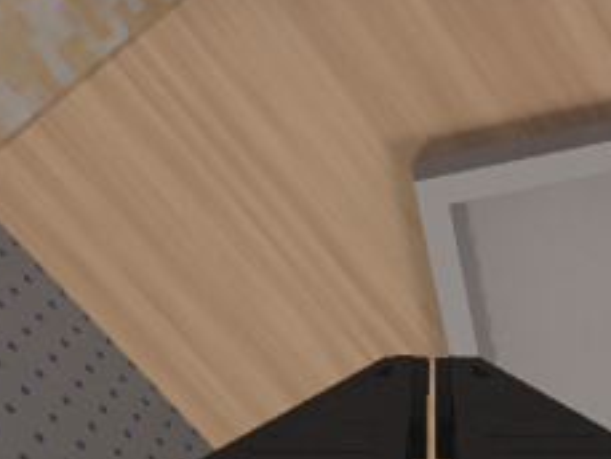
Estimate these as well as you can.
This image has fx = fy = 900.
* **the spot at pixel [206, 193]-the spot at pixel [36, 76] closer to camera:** spot at pixel [206, 193]
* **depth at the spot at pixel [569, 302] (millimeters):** 253
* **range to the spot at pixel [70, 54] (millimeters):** 1161
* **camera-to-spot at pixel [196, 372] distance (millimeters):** 274
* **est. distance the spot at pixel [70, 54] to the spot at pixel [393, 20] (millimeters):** 982
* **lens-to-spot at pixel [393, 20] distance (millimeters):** 239
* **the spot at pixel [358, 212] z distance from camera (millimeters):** 255
